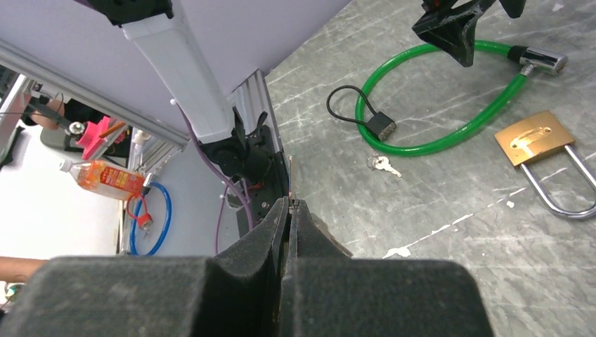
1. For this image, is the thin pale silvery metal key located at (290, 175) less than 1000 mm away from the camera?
yes
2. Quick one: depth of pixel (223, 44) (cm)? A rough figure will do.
69 cm
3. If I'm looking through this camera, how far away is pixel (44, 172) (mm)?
2538 mm
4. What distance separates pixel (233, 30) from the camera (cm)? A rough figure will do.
67 cm
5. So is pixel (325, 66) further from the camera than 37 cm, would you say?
yes
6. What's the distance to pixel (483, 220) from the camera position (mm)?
332 mm
